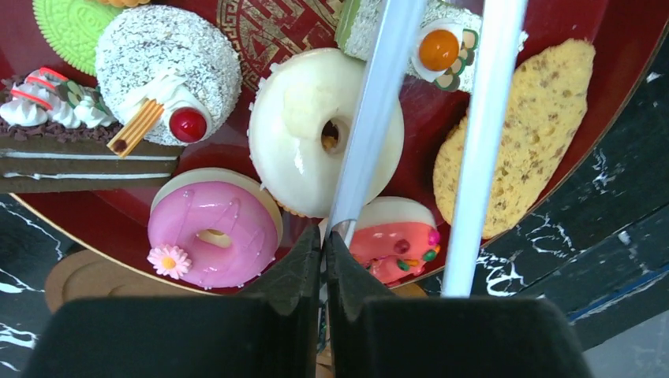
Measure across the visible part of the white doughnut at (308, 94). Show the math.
Actual size: about 6.0 cm
Edge pixels: (280, 202), (320, 48)
Size in the image = sqrt((320 - 280)^2 + (202 - 48)^2) = 159 px
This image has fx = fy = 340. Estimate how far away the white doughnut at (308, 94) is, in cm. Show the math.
Depth = focal length * actual size / size in the image = 340 * 6.0 / 159 = 12.8 cm
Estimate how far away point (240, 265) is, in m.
0.180
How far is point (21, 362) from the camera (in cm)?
26.3
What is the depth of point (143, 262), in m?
0.187
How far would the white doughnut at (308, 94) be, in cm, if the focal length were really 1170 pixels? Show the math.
Depth = focal length * actual size / size in the image = 1170 * 6.0 / 159 = 44.2 cm
